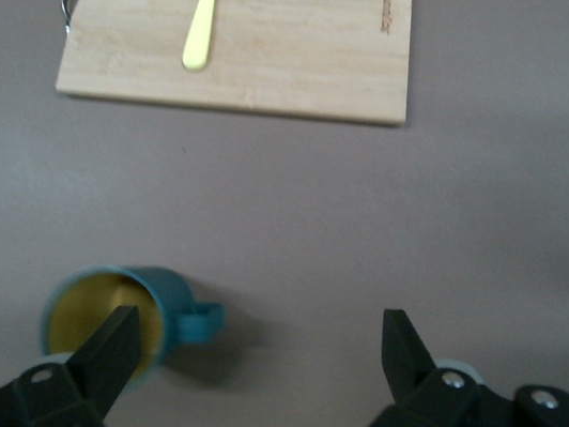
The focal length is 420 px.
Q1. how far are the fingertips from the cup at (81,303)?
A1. 19.1 cm

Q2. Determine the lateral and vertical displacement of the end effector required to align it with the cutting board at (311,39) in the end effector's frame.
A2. right: 3.2 cm and up: 16.9 cm

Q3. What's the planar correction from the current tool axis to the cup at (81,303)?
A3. left: 13.7 cm and down: 4.1 cm

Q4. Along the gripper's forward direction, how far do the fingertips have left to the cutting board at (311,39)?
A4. 24.0 cm

